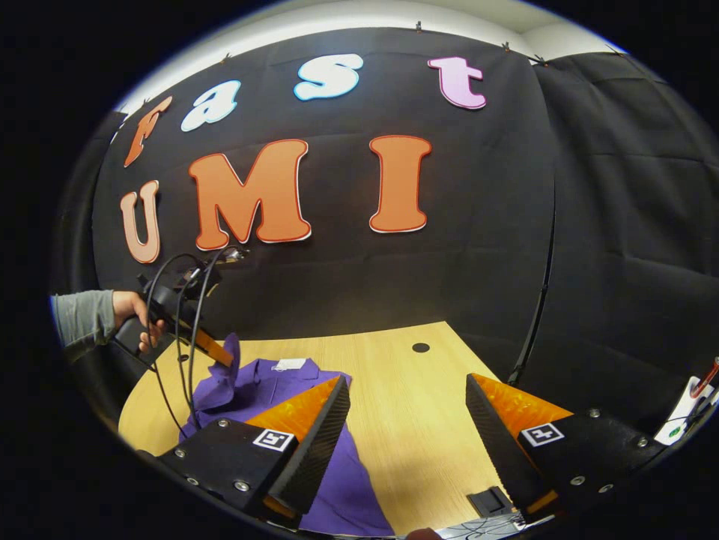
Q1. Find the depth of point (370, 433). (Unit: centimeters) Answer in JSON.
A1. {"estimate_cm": 38}

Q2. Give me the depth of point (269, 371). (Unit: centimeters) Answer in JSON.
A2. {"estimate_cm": 60}

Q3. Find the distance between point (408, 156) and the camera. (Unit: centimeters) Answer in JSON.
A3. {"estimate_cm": 58}

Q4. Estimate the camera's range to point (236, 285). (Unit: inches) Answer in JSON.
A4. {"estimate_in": 27}

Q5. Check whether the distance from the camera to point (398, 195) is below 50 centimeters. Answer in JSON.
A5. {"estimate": false}

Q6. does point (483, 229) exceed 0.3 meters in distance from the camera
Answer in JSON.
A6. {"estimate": true}

